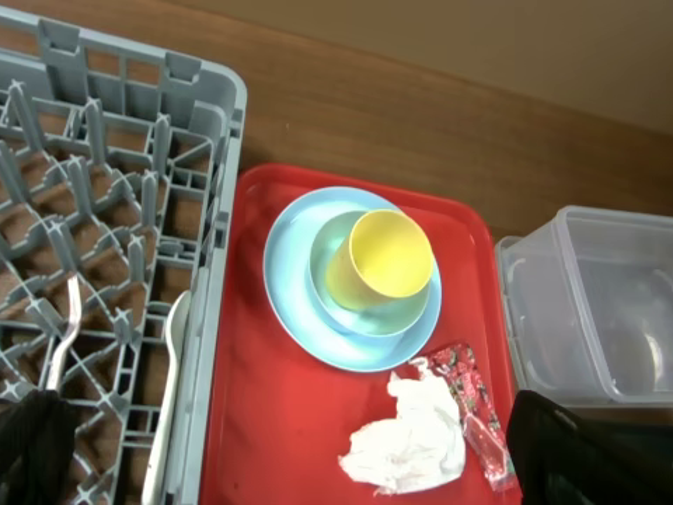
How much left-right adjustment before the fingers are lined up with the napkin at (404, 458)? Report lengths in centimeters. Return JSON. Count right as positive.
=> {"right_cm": 9.2}
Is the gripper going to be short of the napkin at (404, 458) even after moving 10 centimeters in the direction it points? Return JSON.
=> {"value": true}
